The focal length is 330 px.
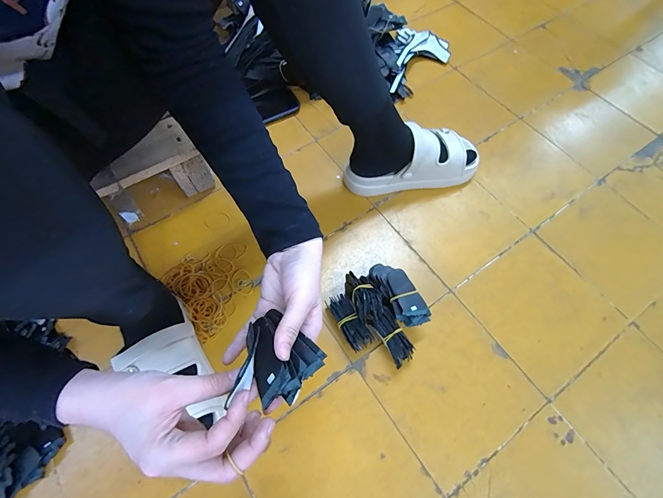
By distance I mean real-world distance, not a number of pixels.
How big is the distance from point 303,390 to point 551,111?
0.75 meters

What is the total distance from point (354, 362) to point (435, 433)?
0.14m

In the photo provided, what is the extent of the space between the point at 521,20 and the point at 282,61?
633 mm

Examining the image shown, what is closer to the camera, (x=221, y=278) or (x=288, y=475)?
(x=288, y=475)

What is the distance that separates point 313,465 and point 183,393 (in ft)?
0.88

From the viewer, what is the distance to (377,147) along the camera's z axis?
0.54 meters

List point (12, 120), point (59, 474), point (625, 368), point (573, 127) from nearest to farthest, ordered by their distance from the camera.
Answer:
point (12, 120), point (59, 474), point (625, 368), point (573, 127)

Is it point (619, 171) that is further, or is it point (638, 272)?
point (619, 171)

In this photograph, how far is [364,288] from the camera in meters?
0.48

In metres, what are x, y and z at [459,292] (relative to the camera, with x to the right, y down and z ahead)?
(0.210, 0.072, 0.541)

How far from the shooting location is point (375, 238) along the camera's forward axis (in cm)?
58.7

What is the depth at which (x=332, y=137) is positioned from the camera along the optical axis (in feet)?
2.32

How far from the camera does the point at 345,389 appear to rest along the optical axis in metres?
0.48

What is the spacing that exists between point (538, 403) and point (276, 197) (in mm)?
462

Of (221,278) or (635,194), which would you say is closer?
(221,278)

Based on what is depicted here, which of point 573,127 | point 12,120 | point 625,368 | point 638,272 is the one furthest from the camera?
point 573,127

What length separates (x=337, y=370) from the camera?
1.602ft

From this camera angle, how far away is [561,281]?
55.1 cm

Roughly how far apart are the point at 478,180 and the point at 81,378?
0.65 meters

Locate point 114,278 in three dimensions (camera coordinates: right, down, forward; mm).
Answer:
(-198, 27, 301)

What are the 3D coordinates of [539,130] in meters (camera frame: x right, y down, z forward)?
(0.432, -0.246, 0.688)

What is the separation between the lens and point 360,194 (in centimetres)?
62.2

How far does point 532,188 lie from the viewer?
0.63 meters
